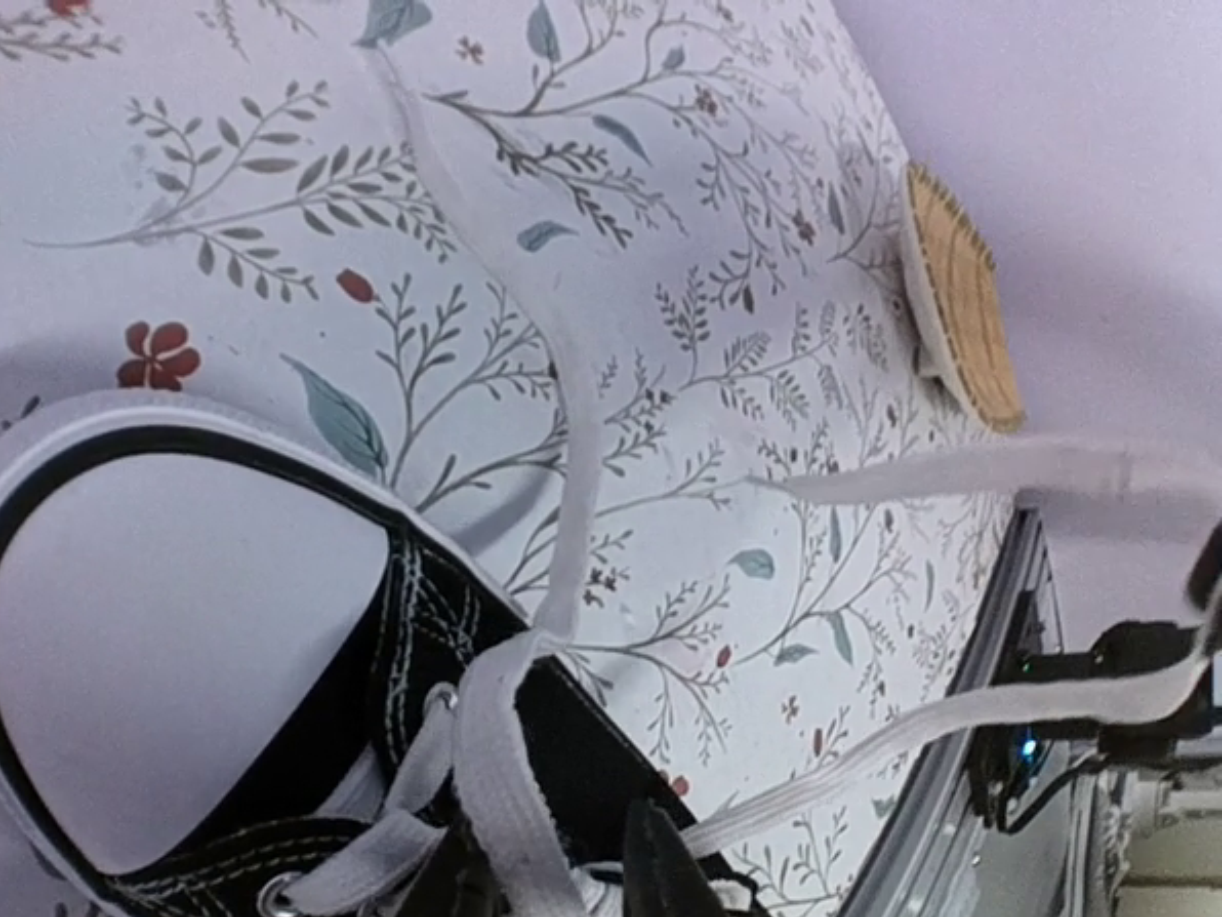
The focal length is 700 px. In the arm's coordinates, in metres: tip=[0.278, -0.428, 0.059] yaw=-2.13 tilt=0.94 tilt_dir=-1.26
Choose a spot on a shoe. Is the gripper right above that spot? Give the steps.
Shoe: pixel (208, 645)
Spot straight below the gripper: (562, 837)
Error right in the picture: about -0.047 m
Error up in the picture: about 0.027 m
Picture right, in the arm's axes = (cos(yaw), sin(yaw)) = (cos(-2.13), sin(-2.13)) = (-0.531, -0.848)
Picture up, in the arm's axes = (-sin(yaw), cos(yaw)) = (0.848, -0.531)
Move = error right * picture right + error up * picture up = -0.047 * (-0.531, -0.848) + 0.027 * (0.848, -0.531) = (0.048, 0.026) m
Target = tip + move = (0.278, -0.428) + (0.048, 0.026) = (0.326, -0.402) m
Distance to move = sqrt(0.048^2 + 0.026^2) = 0.055 m
Lined up (within 0.02 m)? 0.055 >= 0.02, so no
